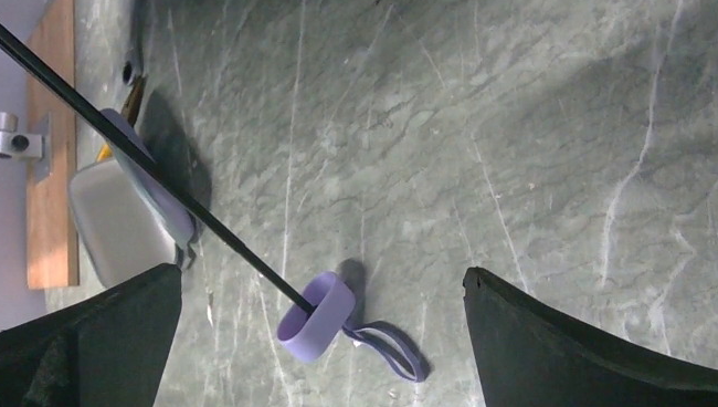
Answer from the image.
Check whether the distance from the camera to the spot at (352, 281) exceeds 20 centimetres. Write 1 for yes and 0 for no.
1
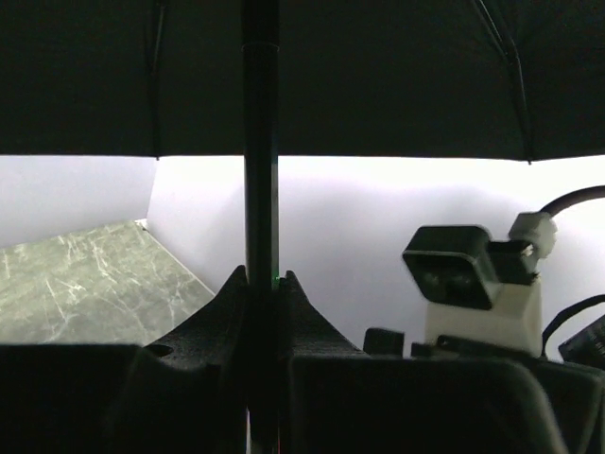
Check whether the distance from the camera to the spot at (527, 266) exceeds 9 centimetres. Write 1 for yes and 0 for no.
1
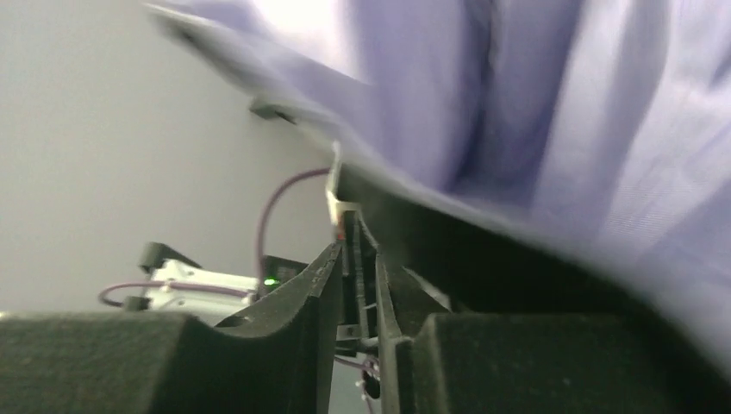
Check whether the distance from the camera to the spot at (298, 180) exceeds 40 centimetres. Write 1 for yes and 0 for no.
1
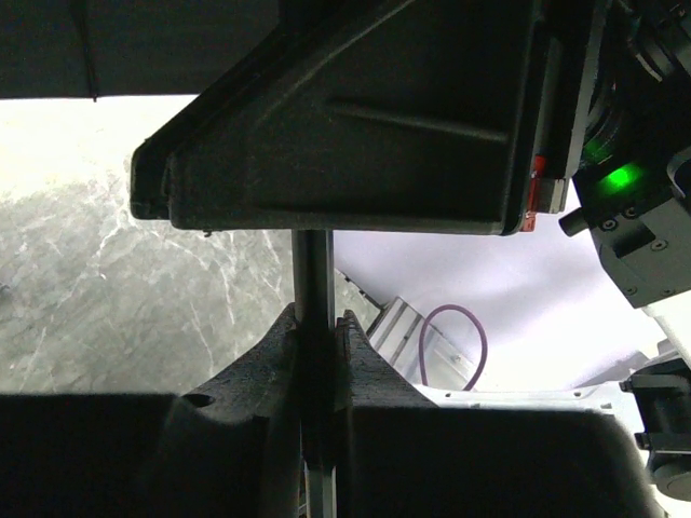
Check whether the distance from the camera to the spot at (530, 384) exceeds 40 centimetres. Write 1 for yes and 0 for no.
1
